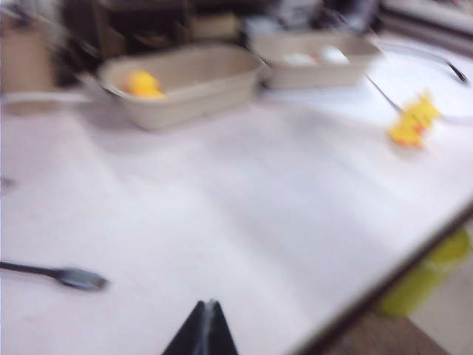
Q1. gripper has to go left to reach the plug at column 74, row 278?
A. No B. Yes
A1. B

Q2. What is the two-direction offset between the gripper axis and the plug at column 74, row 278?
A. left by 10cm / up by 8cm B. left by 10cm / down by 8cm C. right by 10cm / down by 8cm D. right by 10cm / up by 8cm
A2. B

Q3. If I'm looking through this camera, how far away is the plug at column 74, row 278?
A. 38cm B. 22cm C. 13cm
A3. B

